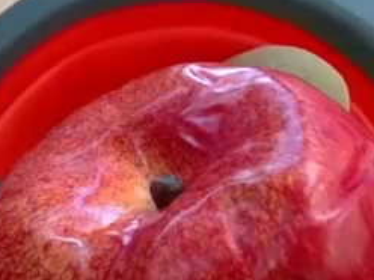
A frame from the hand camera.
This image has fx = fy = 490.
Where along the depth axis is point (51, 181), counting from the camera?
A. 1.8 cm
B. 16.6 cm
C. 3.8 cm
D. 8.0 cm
D
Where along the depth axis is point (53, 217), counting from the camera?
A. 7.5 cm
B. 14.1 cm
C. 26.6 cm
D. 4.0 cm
A
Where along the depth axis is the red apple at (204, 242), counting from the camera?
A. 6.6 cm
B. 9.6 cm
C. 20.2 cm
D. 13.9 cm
A
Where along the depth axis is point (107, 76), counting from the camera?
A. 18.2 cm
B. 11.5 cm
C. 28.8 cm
A
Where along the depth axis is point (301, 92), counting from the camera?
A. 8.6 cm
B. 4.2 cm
A
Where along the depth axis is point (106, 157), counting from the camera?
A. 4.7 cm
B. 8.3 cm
B
